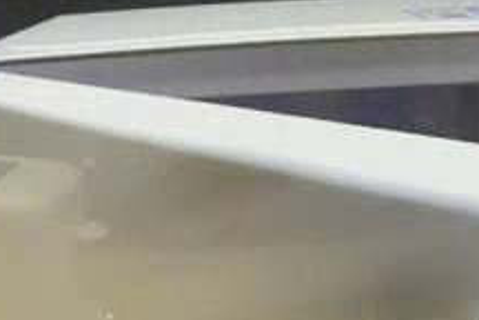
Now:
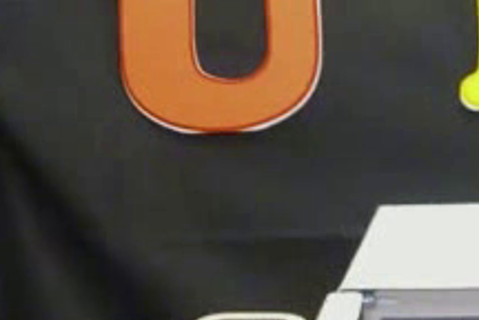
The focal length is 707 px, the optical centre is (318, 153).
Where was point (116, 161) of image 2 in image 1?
out of view
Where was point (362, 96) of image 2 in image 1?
out of view
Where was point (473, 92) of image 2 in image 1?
out of view
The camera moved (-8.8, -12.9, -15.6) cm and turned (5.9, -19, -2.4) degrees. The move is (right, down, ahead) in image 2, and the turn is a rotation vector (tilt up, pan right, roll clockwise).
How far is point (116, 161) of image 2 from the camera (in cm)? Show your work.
In image 1: out of view, so can't triangulate
Estimated depth: about 86.4 cm
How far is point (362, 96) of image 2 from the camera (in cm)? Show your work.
In image 1: out of view, so can't triangulate
Estimated depth: about 83.6 cm
